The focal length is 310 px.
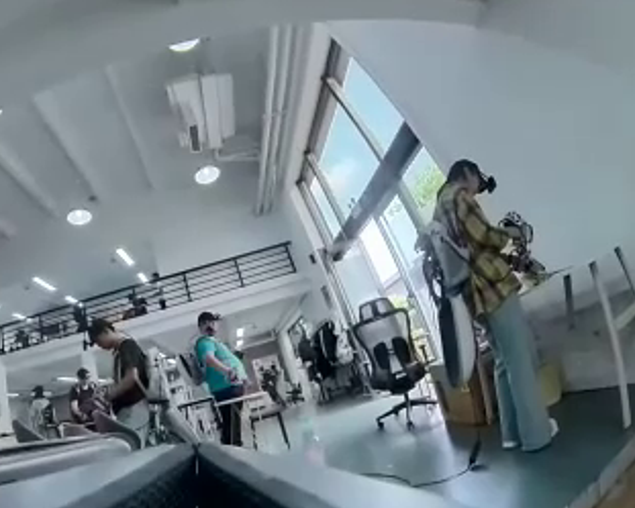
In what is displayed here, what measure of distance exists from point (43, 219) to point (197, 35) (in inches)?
271.09

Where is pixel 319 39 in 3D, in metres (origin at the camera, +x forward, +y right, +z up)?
(3.892, 0.208, 2.828)

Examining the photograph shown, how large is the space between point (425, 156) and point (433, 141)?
54.5cm

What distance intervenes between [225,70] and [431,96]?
10.938 ft

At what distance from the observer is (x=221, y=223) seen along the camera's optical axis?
6.828 m

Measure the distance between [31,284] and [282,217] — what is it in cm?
625.1

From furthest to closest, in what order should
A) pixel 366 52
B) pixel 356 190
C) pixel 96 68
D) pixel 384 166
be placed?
pixel 356 190 → pixel 384 166 → pixel 366 52 → pixel 96 68

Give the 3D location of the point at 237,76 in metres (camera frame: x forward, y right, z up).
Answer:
(4.630, -1.087, 2.902)

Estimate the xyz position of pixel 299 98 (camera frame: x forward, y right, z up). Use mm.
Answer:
(4642, -165, 2361)

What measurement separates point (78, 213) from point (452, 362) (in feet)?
19.917

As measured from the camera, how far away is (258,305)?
638.0 centimetres

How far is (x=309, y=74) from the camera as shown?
4.324 metres

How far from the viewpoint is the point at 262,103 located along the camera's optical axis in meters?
5.311

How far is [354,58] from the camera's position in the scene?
3280 mm

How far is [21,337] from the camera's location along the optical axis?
4414 millimetres

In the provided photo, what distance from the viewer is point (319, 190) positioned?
5.881 m

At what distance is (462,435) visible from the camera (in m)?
1.920

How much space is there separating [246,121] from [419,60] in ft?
12.274

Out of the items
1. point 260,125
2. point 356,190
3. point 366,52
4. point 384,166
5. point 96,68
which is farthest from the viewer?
point 260,125

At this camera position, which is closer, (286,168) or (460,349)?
(460,349)

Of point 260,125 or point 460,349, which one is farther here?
point 260,125

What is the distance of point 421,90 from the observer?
2.686 m

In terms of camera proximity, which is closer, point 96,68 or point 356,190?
point 96,68
